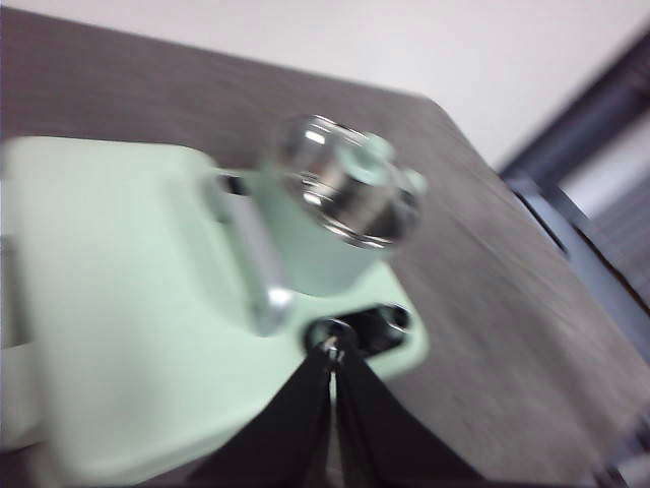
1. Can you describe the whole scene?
A blurry, tilted view shows a pale mint green, flat-topped object on a brownish-grey surface, with a matching pot that has a shiny metal lid. A grey bar-shaped piece and a black part with round shapes are also on the green object. Dark gripper fingers reach in from the bottom, and a pale wall is visible behind.
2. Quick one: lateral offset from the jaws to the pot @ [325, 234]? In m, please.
Left 0.007 m.
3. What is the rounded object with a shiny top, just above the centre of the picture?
A pot with a shiny metal lid
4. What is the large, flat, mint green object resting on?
A brownish-grey surface
